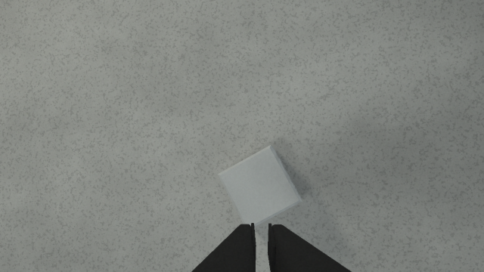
> Advance the TCP 1 inch along its approach direction: would it remain short of the block at [259, 187]?
Yes.
> From the jaws, how far left or right is the spot at [364, 158], in inches? Answer in a sentence.
It comes to 3 inches to the right.
> Suppose you drive the end effector forward by 5.3 inches. Would you still come up short of the spot at [417, 57]?
No.
> Left or right: which way must the jaws travel to line up with the spot at [355, 210]? Answer in a sentence.
I'm going with right.
> What's the approach distance from the fingertips to the spot at [355, 210], in inches? Tell me briefly.
3 inches.
> lateral delta fingertips to the spot at [417, 57]
Give it in inches. Tell me briefly.
Roughly 4 inches to the right for the spot at [417, 57].
